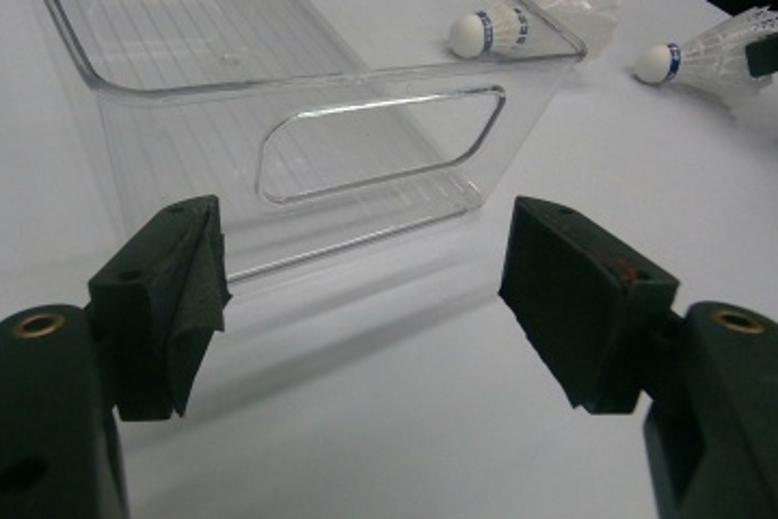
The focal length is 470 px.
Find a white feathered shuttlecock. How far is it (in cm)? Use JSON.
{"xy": [705, 63], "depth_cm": 34.0}
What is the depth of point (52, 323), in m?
0.072
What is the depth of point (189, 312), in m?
0.086
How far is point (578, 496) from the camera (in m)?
0.148
